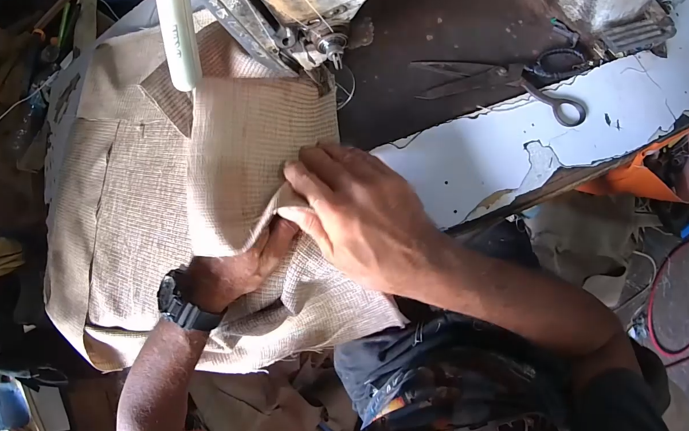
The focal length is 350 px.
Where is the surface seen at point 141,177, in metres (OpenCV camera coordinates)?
(-0.273, -0.047, 0.418)

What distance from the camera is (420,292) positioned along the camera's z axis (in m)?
0.271

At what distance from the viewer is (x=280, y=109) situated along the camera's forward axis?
331 mm

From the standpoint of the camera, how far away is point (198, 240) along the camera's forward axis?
0.289m

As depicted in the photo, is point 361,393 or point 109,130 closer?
point 109,130

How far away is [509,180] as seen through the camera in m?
0.306

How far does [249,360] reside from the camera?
461 mm

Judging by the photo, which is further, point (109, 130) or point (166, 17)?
point (109, 130)

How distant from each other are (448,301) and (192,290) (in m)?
0.231

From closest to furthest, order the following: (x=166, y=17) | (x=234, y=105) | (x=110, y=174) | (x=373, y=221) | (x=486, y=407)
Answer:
(x=166, y=17)
(x=373, y=221)
(x=234, y=105)
(x=486, y=407)
(x=110, y=174)

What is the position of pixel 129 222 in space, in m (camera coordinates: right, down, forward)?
(-0.293, 0.016, 0.418)

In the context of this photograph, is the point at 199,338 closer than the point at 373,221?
No

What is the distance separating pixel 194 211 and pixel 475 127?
10.62 inches

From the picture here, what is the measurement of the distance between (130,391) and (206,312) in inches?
5.66

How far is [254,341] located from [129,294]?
0.185 meters

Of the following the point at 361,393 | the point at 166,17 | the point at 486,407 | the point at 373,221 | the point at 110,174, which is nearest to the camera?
the point at 166,17

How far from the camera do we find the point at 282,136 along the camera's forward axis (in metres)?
0.335

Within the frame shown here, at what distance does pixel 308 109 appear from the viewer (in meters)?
0.354

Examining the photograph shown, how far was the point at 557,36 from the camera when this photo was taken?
0.991 feet

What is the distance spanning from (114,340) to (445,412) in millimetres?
486

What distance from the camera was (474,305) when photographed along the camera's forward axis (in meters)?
0.269

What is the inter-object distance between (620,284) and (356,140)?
105.0cm

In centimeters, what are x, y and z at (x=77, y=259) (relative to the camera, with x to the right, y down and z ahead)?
(-41.8, 8.0, 43.7)
